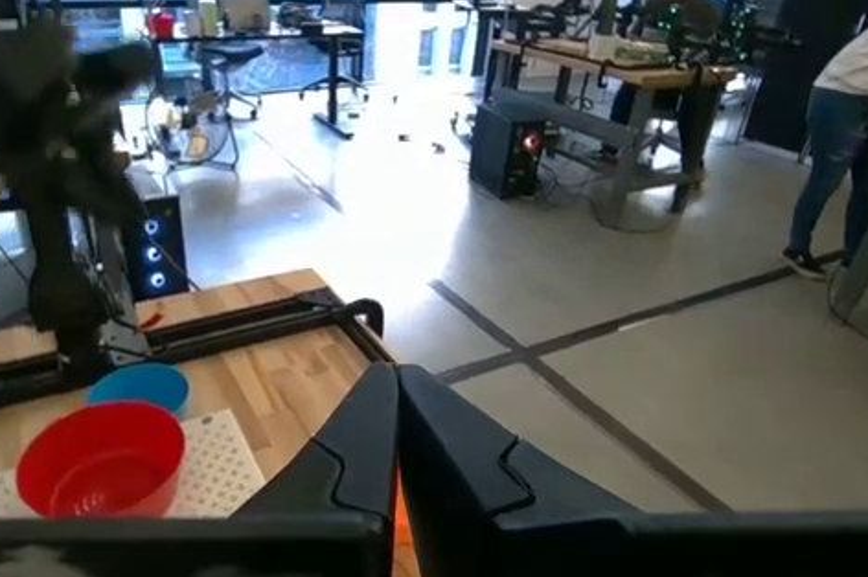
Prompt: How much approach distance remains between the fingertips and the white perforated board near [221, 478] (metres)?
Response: 0.306

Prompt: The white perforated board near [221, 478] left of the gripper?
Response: Yes

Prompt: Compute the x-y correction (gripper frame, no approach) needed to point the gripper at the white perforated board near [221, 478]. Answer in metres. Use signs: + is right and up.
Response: (-0.118, -0.254)

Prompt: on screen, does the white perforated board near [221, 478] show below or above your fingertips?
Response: Below

